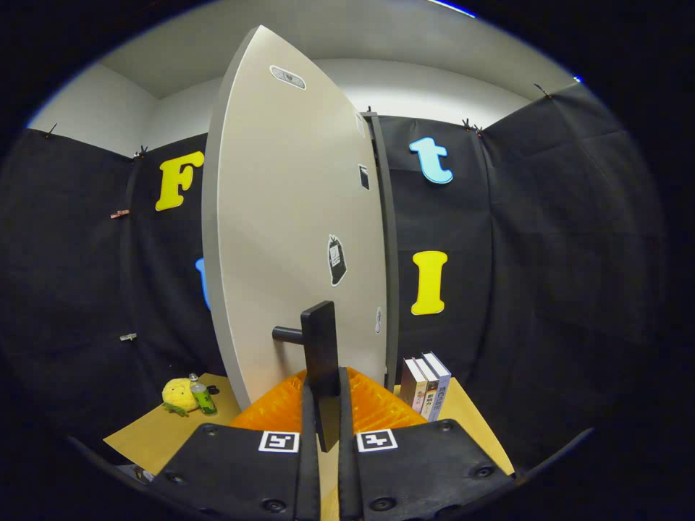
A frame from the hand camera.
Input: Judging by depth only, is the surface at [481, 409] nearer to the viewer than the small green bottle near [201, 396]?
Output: nope
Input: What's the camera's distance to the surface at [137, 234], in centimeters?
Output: I'd estimate 77.7 centimeters.
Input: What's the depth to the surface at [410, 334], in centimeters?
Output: Around 89.9 centimeters.
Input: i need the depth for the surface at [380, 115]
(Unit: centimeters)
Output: About 86.7 centimeters from the camera.
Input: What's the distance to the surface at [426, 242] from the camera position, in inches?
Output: About 34.8 inches from the camera.
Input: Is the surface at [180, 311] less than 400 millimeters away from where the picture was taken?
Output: nope
